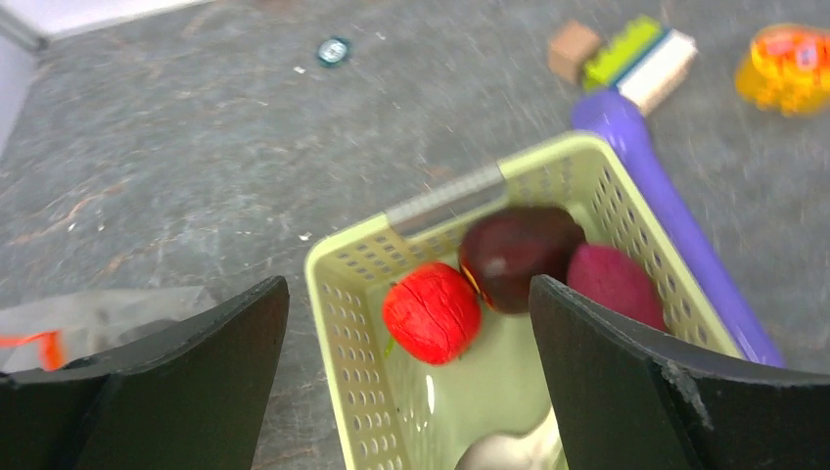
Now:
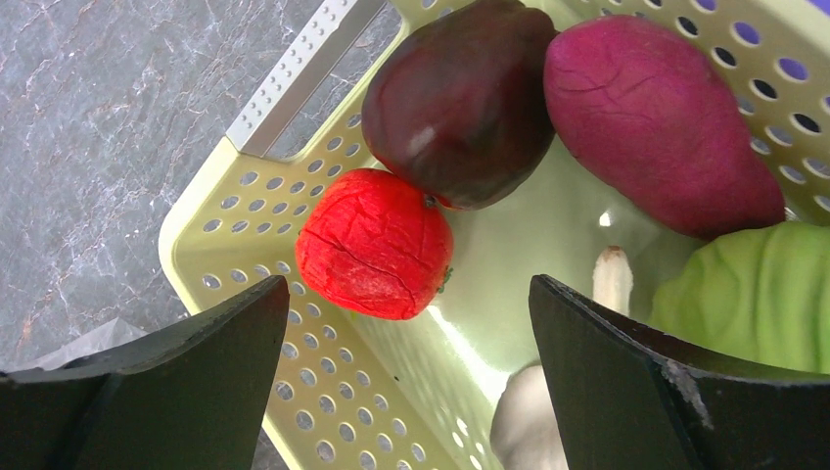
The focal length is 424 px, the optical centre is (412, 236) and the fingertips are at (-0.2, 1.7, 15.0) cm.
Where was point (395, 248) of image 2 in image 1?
[452, 316]
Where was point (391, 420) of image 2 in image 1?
[389, 433]
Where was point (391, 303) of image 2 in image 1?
[434, 348]
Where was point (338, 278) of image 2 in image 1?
[412, 319]
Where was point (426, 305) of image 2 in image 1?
[451, 361]
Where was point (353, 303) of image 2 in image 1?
[411, 339]
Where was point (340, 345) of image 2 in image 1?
[374, 368]
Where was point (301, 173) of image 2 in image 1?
[405, 250]
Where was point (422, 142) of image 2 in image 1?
[497, 265]
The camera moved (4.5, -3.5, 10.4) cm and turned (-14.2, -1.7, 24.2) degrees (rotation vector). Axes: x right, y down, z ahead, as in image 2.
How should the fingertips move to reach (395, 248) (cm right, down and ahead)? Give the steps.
Same point in image 1: (452, 316)
Lens distortion: small
With the camera's turn undone = (452, 316) rotated by (14.2, 1.7, -24.2) degrees = (471, 187)
Shift in x = 471 - 395 = 76 px
Pixels from centre = 471 - 412 = 59 px
Depth = (focal length × move right - pixels from centre × move ahead) / shift = (424 × 4.5 - 59 × 10.4) / 76 = (1908 - 613.6) / 76 = 1294.4 / 76 = 17.0 cm
Right of the camera = (x - centre x) × depth / focal length = (395 - 412) × 17.0 / 424 = -0.7 cm
Down from the camera = (y - centre y) × depth / focal length = (248 - 236) × 17.0 / 424 = 0.5 cm
From the fingertips = (right, down, depth) - fingertips = (-0.7, 0.5, 17.0) - (-0.2, 1.7, 15.0) = (-0.5, -1.2, 2.0) cm
Between the fingers? no
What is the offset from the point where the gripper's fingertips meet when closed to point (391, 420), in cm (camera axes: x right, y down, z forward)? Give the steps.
Same point in image 1: (389, 433)
Lens distortion: small
With the camera's turn undone = (389, 433) rotated by (14.2, 1.7, -24.2) degrees = (458, 310)
Shift in y = 310 - 420 = -110 px
Pixels from centre = 310 - 236 = 74 px
Depth = (focal length × move down - pixels from centre × move ahead) / shift = (424 × (-3.5) - 74 × 10.4) / (-110) = (-1484 - 769.6) / (-110) = -2253.6 / (-110) = 20.5 cm
Right of the camera = (x - centre x) × depth / focal length = (391 - 412) × 20.5 / 424 = -1.0 cm
Down from the camera = (y - centre y) × depth / focal length = (420 - 236) × 20.5 / 424 = 8.9 cm
From the fingertips = (right, down, depth) - fingertips = (-1.0, 8.9, 20.5) - (-0.2, 1.7, 15.0) = (-0.8, 7.2, 5.5) cm
Between the fingers? no
